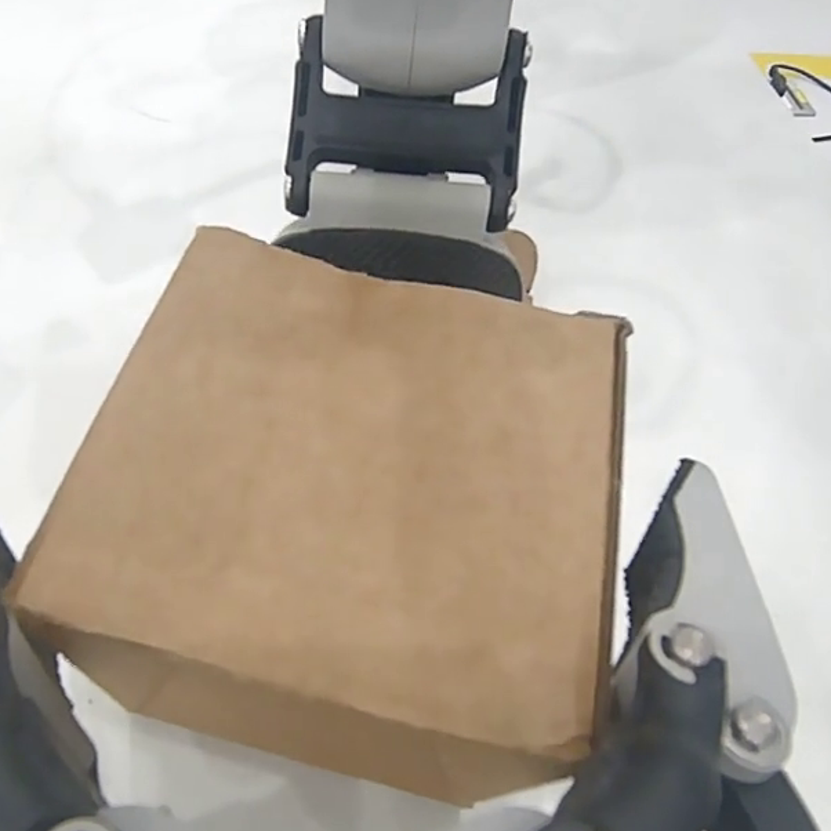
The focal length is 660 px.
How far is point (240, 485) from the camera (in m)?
0.100
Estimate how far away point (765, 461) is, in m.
0.199
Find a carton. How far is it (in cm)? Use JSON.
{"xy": [356, 507], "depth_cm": 10.3}
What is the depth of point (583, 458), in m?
0.109
